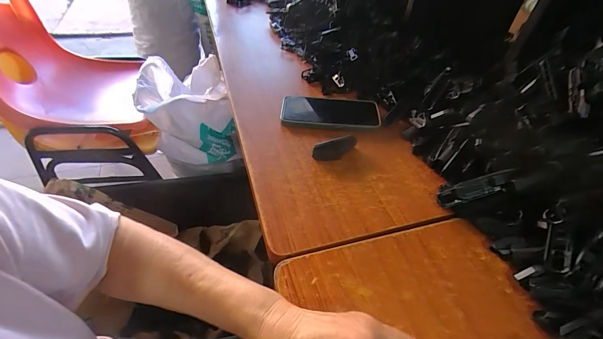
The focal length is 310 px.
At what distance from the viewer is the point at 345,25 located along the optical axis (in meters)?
0.673

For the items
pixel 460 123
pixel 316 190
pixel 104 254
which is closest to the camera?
pixel 104 254

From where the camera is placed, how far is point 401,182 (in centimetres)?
44.5

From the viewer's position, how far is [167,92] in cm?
77.9

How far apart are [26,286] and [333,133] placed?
0.407 m

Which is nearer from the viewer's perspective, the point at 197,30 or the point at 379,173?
the point at 379,173

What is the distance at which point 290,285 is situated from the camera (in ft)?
1.074

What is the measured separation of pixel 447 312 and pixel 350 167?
218 millimetres

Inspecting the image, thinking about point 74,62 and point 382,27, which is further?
point 74,62

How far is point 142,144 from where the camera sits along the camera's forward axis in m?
0.905

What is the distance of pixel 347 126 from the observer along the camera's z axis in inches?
20.27

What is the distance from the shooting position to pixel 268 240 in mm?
364

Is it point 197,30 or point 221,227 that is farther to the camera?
point 197,30

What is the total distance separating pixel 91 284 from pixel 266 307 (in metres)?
0.165

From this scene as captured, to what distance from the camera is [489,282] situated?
0.349 meters

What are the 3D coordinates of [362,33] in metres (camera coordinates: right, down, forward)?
(0.130, -0.288, 0.662)

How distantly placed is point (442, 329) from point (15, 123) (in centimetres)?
98.1

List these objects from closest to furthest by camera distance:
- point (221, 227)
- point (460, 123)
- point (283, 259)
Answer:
point (283, 259) < point (460, 123) < point (221, 227)

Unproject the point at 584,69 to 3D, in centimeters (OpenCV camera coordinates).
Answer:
(36.9, -13.1, 40.6)

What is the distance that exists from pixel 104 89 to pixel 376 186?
89.4 centimetres

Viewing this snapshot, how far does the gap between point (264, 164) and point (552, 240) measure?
14.02 inches

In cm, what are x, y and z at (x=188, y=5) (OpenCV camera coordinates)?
(-50.7, -73.7, 140.5)

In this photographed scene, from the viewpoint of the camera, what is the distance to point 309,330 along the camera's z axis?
0.244 metres
